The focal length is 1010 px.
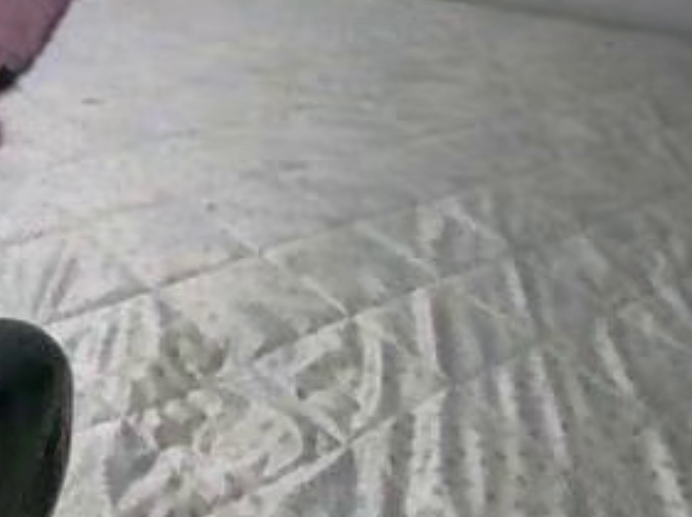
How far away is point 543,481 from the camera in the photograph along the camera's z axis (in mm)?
590

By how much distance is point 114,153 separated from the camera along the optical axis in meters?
0.847

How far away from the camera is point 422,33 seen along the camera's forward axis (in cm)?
123.0

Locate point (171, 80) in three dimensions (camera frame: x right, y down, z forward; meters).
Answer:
(-0.173, -0.174, 0.992)

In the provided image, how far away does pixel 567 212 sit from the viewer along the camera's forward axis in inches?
35.25

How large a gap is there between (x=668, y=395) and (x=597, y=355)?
5.6 centimetres

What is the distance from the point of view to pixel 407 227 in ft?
2.698

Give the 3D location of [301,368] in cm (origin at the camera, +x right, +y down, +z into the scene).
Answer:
(-2.9, 7.2, 64.6)

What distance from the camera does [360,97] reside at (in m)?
1.034

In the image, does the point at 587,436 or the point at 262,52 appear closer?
the point at 587,436

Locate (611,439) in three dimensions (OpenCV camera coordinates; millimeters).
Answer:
(170, 117, 636)

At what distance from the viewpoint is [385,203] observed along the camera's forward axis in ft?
2.798

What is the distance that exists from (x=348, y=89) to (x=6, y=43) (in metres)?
0.340

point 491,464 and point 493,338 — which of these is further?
point 493,338

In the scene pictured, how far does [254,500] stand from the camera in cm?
53.9

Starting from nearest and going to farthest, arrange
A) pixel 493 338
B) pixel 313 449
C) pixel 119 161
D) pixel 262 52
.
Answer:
1. pixel 313 449
2. pixel 493 338
3. pixel 119 161
4. pixel 262 52

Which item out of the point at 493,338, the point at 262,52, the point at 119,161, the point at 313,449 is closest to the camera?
the point at 313,449

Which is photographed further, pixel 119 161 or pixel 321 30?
pixel 321 30

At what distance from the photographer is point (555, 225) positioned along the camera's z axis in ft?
2.853

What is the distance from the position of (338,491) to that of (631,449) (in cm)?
19.9

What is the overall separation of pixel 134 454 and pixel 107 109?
447mm

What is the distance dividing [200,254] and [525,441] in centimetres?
27.7

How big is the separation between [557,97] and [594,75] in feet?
0.340
